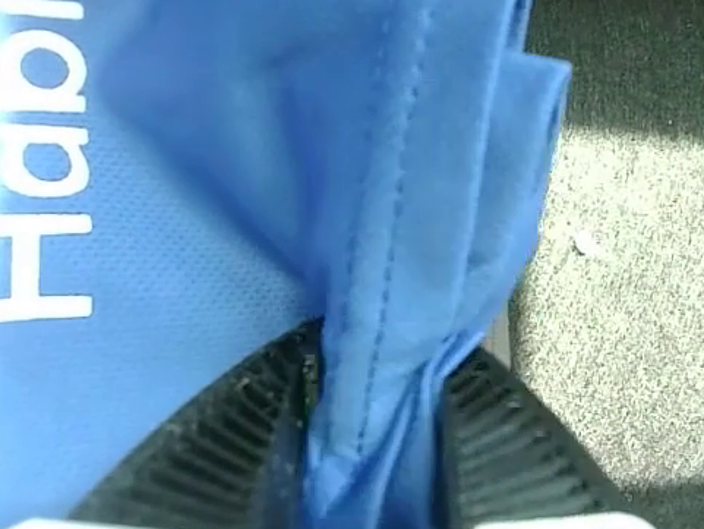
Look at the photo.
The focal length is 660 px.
depth at pixel (675,164)	22.1 cm
camera depth of pixel (675,38)	22.5 cm
distance camera to pixel (647,35)	22.1 cm
est. distance pixel (675,164) to pixel (681,166)	0.2 cm
depth reading for pixel (587,418)	20.9 cm
